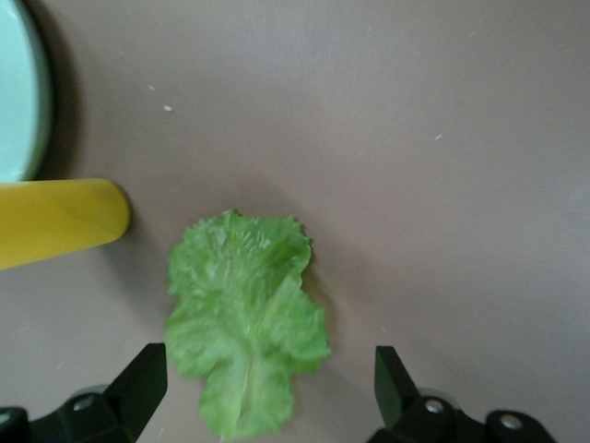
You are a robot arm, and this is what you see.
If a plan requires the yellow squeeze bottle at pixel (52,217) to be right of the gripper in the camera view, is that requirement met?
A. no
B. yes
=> A
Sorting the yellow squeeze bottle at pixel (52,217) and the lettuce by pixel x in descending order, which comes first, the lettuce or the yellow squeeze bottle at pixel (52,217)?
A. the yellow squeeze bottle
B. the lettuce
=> B
